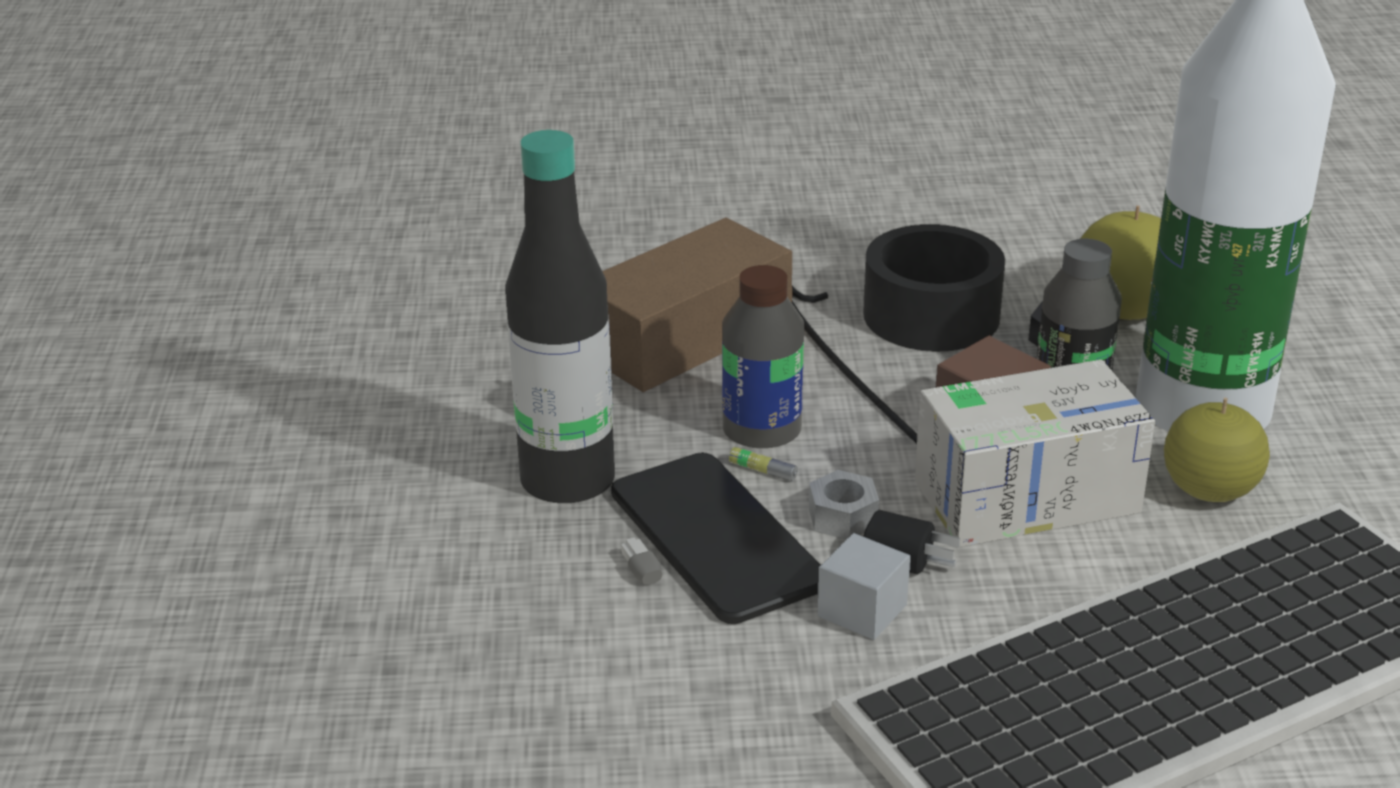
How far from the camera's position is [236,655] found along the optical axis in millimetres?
1028

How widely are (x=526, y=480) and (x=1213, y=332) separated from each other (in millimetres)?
435

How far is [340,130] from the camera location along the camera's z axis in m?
1.59

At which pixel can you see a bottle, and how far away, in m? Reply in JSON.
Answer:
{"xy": [1080, 308], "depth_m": 1.177}

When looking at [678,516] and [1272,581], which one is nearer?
[1272,581]

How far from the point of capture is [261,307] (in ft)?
4.41

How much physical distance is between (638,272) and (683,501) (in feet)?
0.67

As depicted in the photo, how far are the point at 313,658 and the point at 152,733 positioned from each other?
0.10 m

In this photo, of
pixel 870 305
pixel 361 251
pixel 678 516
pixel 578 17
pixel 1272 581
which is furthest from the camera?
pixel 578 17

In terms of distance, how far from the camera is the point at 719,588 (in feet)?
3.48

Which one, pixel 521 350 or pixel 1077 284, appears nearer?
pixel 521 350

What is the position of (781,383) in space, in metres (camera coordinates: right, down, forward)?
(0.051, -0.007, 1.164)

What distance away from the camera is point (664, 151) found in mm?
1551

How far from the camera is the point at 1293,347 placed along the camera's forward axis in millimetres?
1284

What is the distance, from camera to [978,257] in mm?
1319

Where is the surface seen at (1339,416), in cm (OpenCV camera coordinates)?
(41.8, 1.5, 121.2)

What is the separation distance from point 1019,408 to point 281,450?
46.9 cm

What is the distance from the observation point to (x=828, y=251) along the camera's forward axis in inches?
55.30
